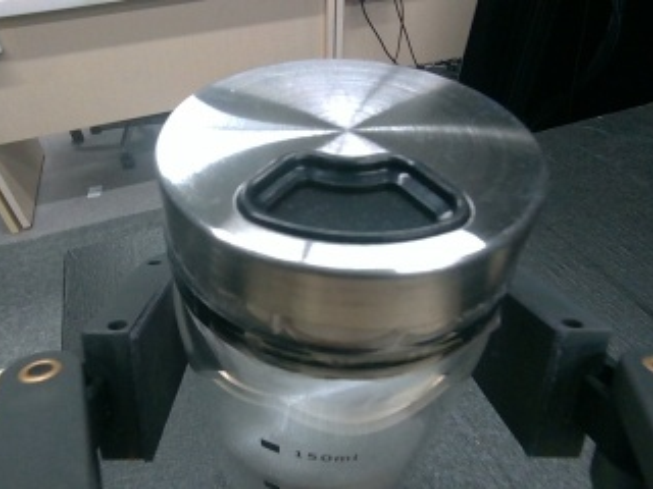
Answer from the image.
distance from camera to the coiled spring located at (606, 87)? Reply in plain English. I don't see any coiled spring in this image.
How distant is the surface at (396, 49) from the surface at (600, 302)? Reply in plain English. As the crow flies, the surface at (600, 302) to the surface at (396, 49) is 1.59 m.
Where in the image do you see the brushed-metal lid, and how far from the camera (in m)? (345, 192), 0.06 m
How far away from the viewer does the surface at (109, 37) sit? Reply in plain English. The depth at the surface at (109, 37) is 1.21 m.
